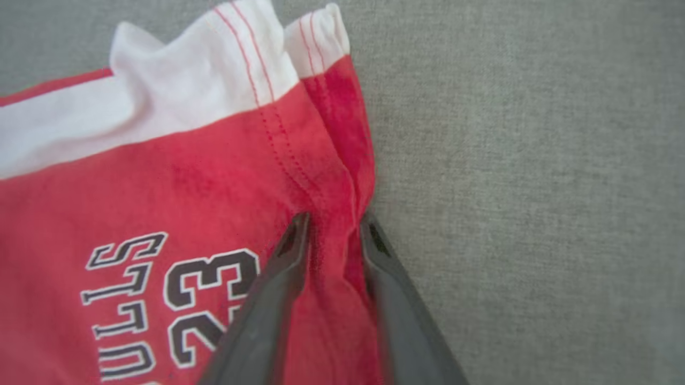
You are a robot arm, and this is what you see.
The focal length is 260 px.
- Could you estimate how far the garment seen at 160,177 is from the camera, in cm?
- 11.0 cm
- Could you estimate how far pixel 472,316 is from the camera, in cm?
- 9.1 cm
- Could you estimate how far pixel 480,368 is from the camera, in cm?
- 9.0 cm
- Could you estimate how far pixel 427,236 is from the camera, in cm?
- 9.5 cm
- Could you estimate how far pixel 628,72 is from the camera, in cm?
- 8.7 cm
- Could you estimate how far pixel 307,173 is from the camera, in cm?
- 10.3 cm
